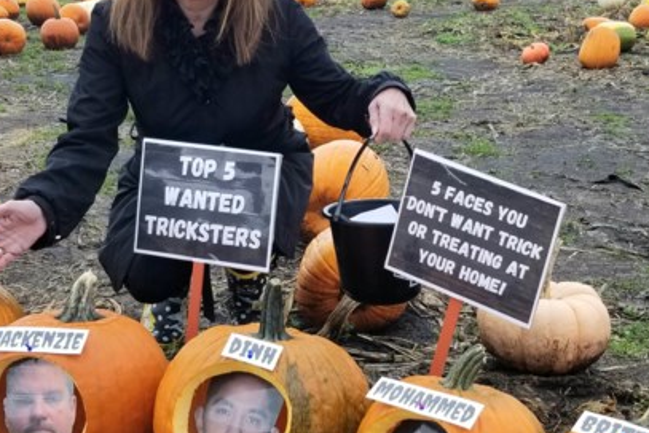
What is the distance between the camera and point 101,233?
5.56 metres

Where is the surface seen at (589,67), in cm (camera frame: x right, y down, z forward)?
(269, -151, 1015)

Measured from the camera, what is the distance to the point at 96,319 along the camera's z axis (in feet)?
10.1

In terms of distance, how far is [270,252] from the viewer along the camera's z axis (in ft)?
10.3

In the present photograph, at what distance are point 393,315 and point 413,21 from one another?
35.5 feet

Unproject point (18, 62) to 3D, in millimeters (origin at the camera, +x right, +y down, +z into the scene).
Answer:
(-3101, -1564, 10545)

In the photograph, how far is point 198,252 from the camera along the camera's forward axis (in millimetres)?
3247

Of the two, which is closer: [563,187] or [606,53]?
[563,187]

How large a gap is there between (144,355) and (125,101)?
107 centimetres

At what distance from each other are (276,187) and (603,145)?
4753 millimetres

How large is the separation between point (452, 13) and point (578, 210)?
9975mm

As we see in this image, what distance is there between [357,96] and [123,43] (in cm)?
85

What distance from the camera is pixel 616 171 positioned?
6.62 meters

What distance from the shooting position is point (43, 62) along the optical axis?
34.8 ft

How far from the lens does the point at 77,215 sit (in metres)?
3.39

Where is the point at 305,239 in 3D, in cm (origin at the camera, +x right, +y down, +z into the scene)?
(-9, 12, 514)

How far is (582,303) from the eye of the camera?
3709mm

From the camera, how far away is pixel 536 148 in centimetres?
725

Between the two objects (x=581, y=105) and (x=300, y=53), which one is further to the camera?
(x=581, y=105)

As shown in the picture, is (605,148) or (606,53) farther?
(606,53)

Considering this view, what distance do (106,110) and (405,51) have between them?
8.67 metres

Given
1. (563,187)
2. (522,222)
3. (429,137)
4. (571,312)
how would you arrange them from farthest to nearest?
(429,137), (563,187), (571,312), (522,222)

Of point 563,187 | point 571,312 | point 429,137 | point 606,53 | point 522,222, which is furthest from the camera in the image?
point 606,53
